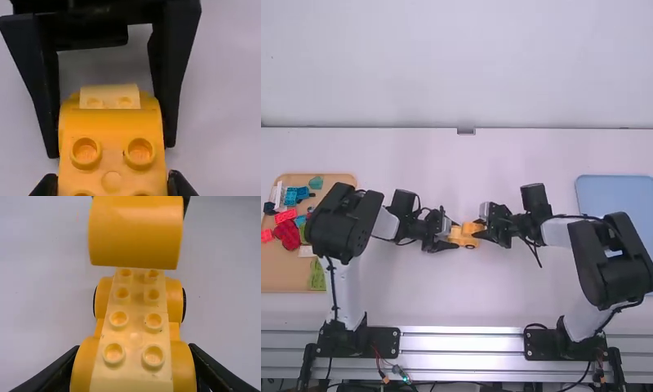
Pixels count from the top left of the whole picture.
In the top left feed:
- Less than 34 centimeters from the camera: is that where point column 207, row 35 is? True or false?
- True
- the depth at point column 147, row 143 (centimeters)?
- 9.5 centimeters
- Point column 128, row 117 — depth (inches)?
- 4.0 inches
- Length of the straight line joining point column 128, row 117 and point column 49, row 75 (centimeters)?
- 7.4 centimeters
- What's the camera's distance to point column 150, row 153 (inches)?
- 3.7 inches
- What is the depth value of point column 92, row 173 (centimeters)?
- 9.1 centimeters
